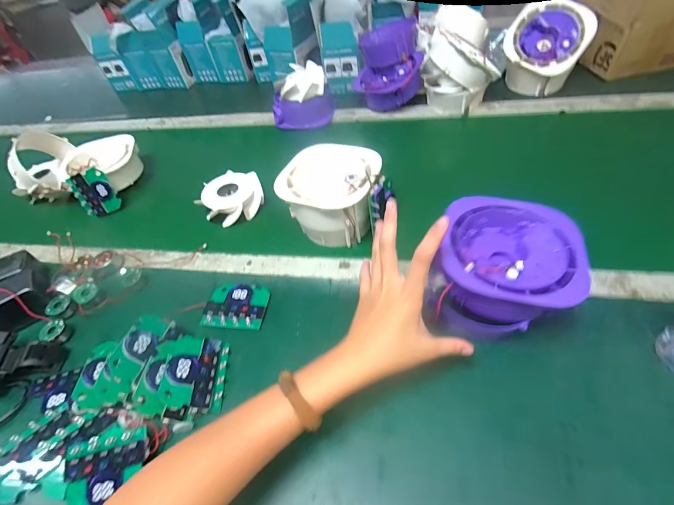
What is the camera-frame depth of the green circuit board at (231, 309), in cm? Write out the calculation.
Edges: (204, 307), (267, 306)
Physical span across the line of sight ≈ 8.6 cm
Apparent span = sqrt((267 - 204)^2 + (307 - 306)^2) = 63 px
Focal length ≈ 340 px
Depth = focal length * physical span / apparent span = 340 * 8.6 / 63 = 46.4 cm
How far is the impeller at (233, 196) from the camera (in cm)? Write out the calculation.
Edges: (194, 202), (264, 201)
Physical span across the line of sight ≈ 12.7 cm
Apparent span = sqrt((264 - 194)^2 + (202 - 201)^2) = 70 px
Depth = focal length * physical span / apparent span = 340 * 12.7 / 70 = 61.7 cm
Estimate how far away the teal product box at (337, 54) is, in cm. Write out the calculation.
Edges: (336, 21), (342, 94)
Physical span across the line of sight ≈ 17.0 cm
Apparent span = sqrt((342 - 336)^2 + (94 - 21)^2) = 73 px
Depth = focal length * physical span / apparent span = 340 * 17.0 / 73 = 79.2 cm
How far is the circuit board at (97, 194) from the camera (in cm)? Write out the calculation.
Edges: (81, 172), (108, 214)
Physical span across the line of sight ≈ 9.6 cm
Apparent span = sqrt((108 - 81)^2 + (214 - 172)^2) = 50 px
Depth = focal length * physical span / apparent span = 340 * 9.6 / 50 = 65.3 cm
